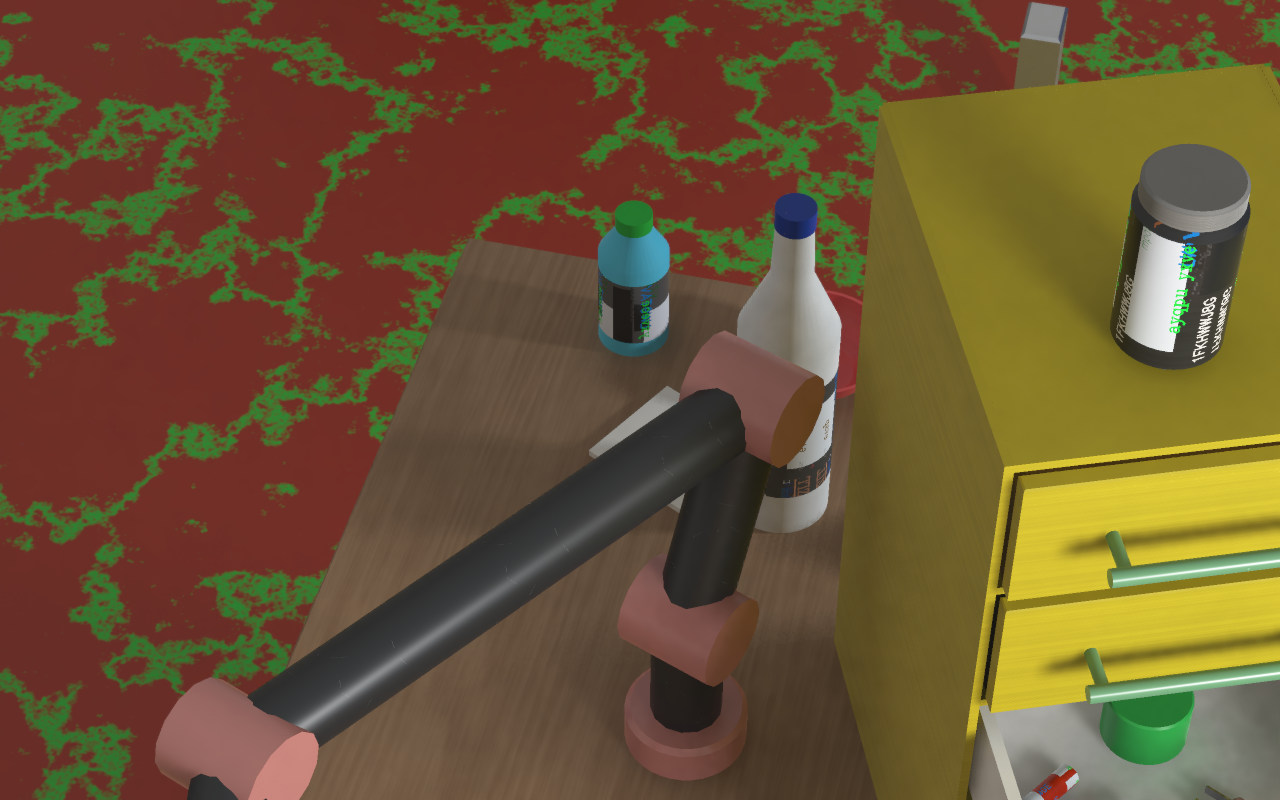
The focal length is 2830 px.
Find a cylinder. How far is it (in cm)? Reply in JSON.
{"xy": [1147, 727], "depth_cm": 173.1}
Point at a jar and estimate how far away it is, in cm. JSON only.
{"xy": [1181, 256], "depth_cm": 150.6}
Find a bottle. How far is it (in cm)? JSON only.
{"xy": [633, 283], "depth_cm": 224.8}
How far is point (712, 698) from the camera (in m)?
1.977
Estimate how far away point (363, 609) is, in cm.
211.8
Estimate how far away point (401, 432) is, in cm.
224.5
